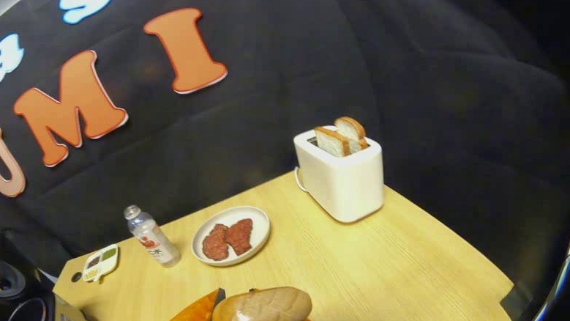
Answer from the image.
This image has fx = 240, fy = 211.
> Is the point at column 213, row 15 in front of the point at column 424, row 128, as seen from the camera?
Yes
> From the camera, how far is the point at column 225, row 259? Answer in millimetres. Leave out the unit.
478
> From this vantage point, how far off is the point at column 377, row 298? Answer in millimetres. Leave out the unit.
303
